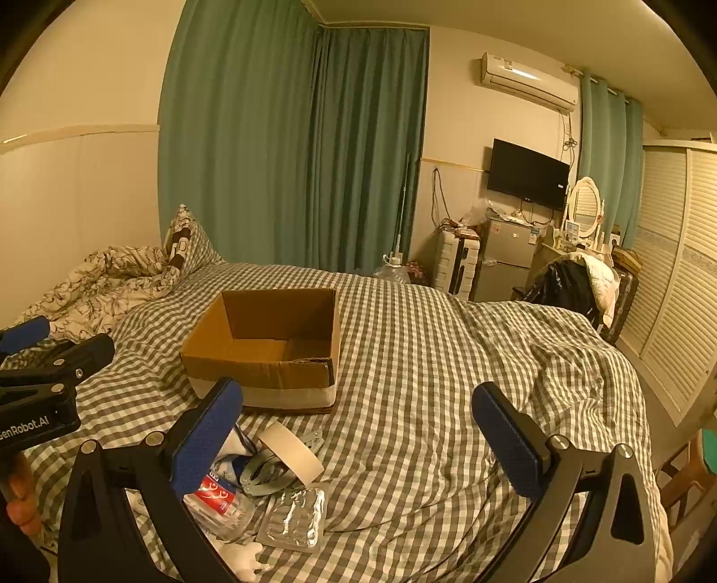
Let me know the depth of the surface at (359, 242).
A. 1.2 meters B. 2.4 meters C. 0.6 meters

B. 2.4 meters

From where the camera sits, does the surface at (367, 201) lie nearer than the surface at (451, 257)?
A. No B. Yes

A. No

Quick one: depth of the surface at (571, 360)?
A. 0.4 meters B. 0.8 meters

A. 0.4 meters

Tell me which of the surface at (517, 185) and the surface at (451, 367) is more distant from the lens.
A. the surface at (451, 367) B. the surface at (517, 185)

B. the surface at (517, 185)

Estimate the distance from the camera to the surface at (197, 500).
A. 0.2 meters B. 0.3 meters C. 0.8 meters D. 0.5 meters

A. 0.2 meters

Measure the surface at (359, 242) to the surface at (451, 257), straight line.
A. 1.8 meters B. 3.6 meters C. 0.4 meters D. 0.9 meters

D. 0.9 meters

